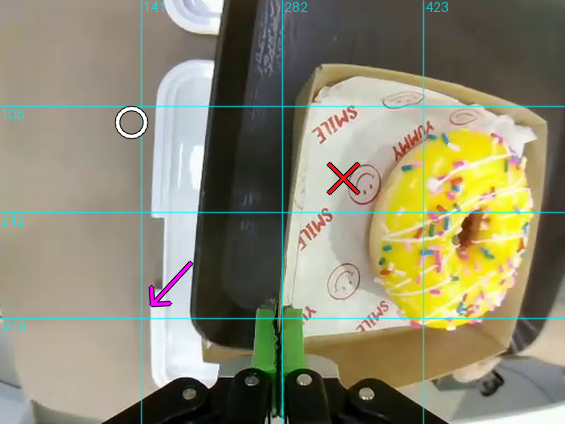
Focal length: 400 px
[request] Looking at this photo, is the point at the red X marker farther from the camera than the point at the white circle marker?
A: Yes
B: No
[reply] B: No
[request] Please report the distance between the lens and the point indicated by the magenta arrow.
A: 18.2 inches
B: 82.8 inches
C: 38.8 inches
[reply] A: 18.2 inches
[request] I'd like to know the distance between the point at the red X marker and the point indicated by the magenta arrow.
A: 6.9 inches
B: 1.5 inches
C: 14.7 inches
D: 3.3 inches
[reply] C: 14.7 inches
